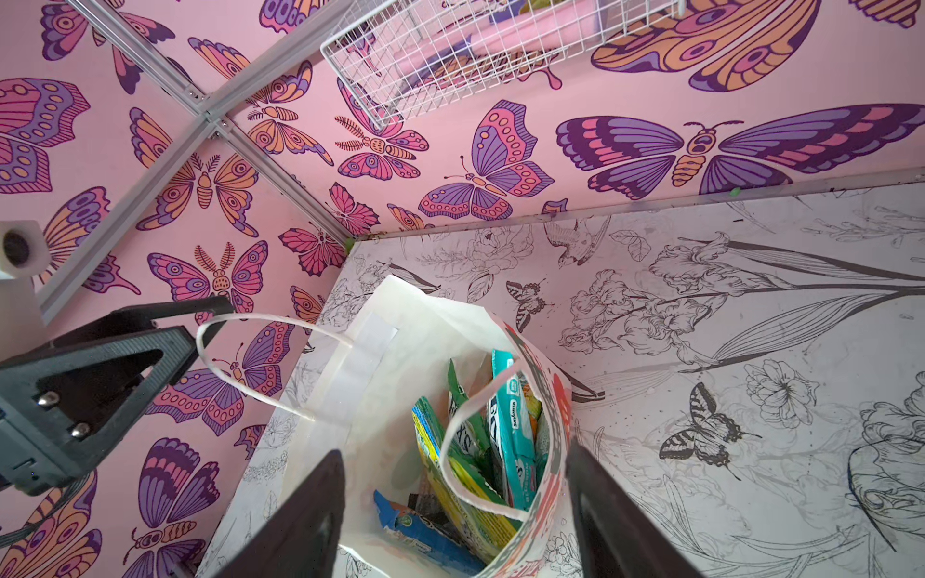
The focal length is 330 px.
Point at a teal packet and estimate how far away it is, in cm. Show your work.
Position in the image: (508, 416)
Opposite edges: (491, 446), (533, 441)
Size in the image = √((533 - 491)² + (446 - 441)²) = 42 px
True size ≈ 3.5 cm
Distance = focal length × true size / size in the image = 330 × 3.5 / 42 = 27.5 cm
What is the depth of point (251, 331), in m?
0.739
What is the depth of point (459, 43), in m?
0.274
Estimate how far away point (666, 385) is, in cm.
38.5
